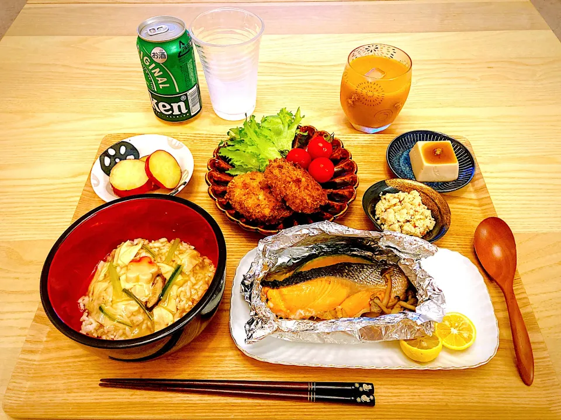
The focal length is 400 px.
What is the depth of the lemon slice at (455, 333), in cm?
34.3
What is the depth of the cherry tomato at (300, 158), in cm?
47.6
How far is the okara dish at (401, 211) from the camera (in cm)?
42.6
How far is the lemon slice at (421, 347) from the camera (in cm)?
33.1
